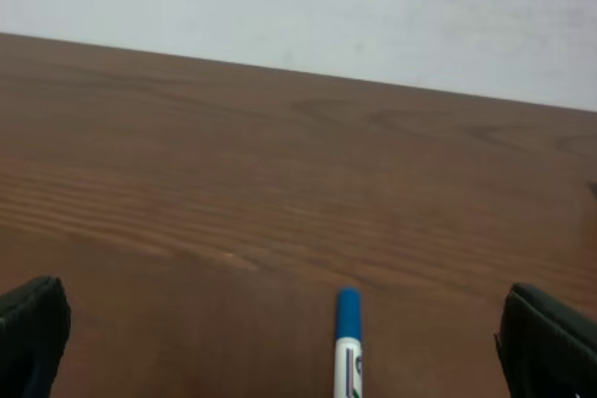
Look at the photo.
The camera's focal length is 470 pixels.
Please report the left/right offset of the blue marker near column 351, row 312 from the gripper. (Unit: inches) right: 1.7
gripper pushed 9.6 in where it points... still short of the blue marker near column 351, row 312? No
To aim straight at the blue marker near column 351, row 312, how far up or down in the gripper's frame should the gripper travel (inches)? down: 5.7
